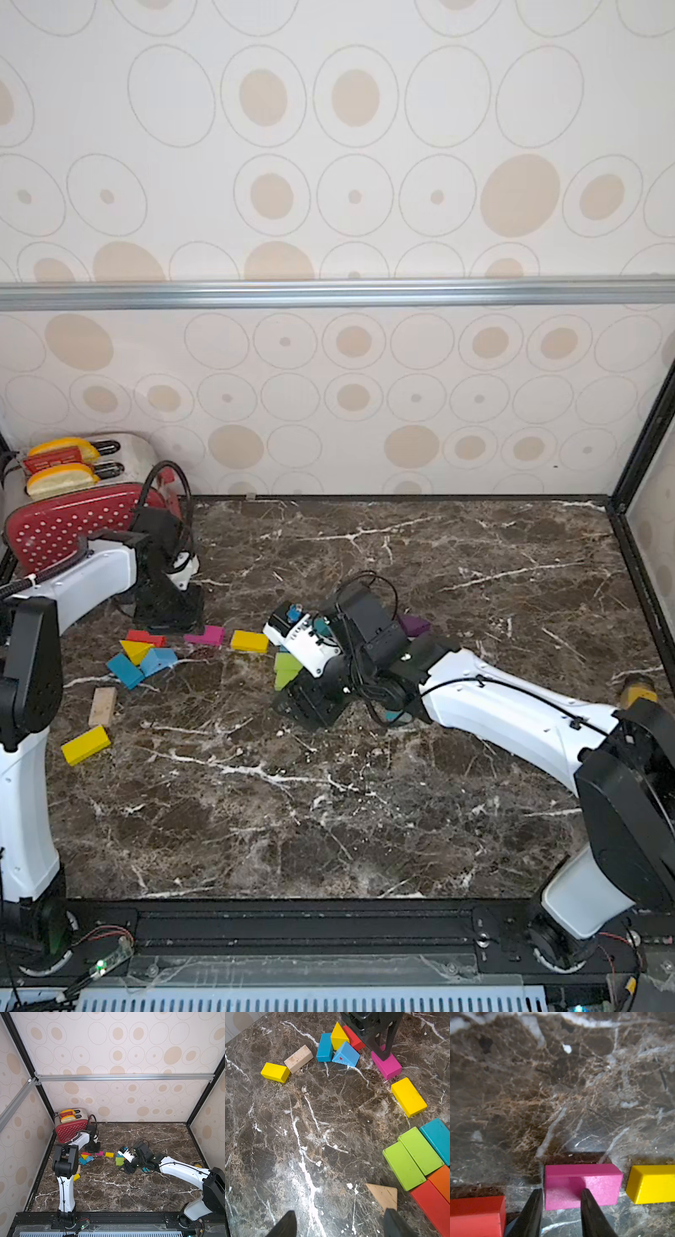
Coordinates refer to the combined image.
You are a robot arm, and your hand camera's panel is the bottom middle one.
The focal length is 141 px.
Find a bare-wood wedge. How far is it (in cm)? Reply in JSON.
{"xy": [384, 1194], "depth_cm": 18.0}
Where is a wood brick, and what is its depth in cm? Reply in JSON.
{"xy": [299, 1058], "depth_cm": 30.3}
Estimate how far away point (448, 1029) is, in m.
0.261
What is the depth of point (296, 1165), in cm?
25.0
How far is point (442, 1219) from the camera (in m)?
0.172
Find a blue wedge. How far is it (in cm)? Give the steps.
Position in the image: (345, 1055)
Edge pixels: (337, 1050), (358, 1061)
Size in pixels = sqrt((358 - 337)**2 + (1061 - 1050)**2) = 24 px
True size ~ 4.5 cm
Distance from the camera = focal length * true size / size in pixels = 141 * 4.5 / 24 = 26.4 cm
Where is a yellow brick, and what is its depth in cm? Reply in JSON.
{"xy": [275, 1072], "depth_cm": 30.7}
